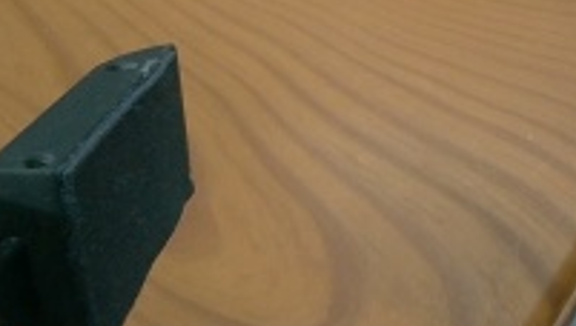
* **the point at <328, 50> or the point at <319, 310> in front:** the point at <319, 310>
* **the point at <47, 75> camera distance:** 24.1 centimeters
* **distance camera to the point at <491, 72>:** 17.0 centimeters
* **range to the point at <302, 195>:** 17.5 centimeters
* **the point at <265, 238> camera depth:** 17.2 centimeters
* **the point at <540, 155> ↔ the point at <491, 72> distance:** 3.0 centimeters
